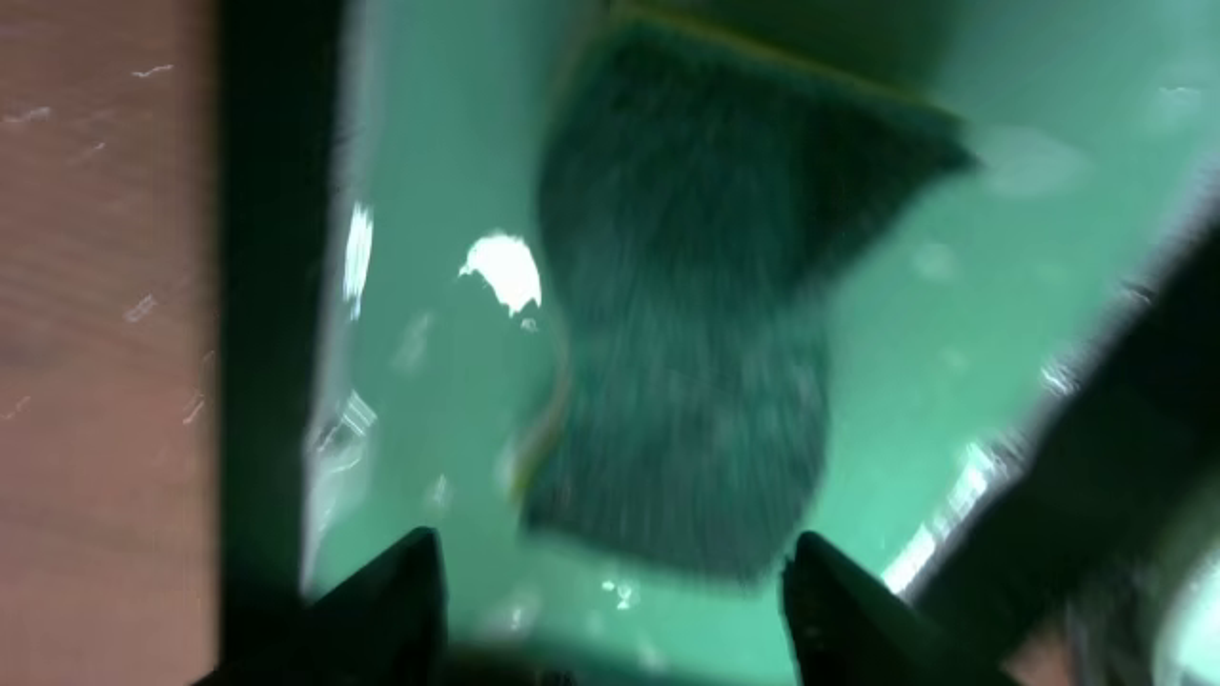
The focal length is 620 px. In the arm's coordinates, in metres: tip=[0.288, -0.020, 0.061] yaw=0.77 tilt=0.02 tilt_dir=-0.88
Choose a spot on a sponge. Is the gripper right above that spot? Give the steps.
Sponge: at (689, 326)
Spot straight below the gripper: (610, 410)
Error right in the picture ~ 0.016 m
Error up in the picture ~ 0.019 m
Picture right, in the arm's axes = (cos(yaw), sin(yaw)) = (cos(0.77), sin(0.77)) = (0.718, 0.696)
Picture up, in the arm's axes = (-sin(yaw), cos(yaw)) = (-0.696, 0.718)
Move = error right * picture right + error up * picture up = 0.016 * (0.718, 0.696) + 0.019 * (-0.696, 0.718) = (-0.002, 0.025) m
Goal = tip + move = (0.288, -0.020) + (-0.002, 0.025) = (0.286, 0.005) m
Length of the move = sqrt((-0.002)**2 + 0.025**2) = 0.025 m
Lined up (within 0.02 m)? 0.025 >= 0.02, so no
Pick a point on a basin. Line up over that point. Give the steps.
Basin: at (955, 267)
Spot straight below the gripper: (610, 410)
Error right in the picture ~ 0.078 m
Error up in the picture ~ 0.026 m
Picture right, in the arm's axes = (cos(yaw), sin(yaw)) = (cos(0.77), sin(0.77)) = (0.718, 0.696)
Picture up, in the arm's axes = (-sin(yaw), cos(yaw)) = (-0.696, 0.718)
Move = error right * picture right + error up * picture up = 0.078 * (0.718, 0.696) + 0.026 * (-0.696, 0.718) = (0.038, 0.073) m
Goal = tip + move = (0.288, -0.020) + (0.038, 0.073) = (0.326, 0.053) m
Length of the move = sqrt(0.038**2 + 0.073**2) = 0.082 m
Lined up already (within 0.02 m)? 0.082 >= 0.02, so no
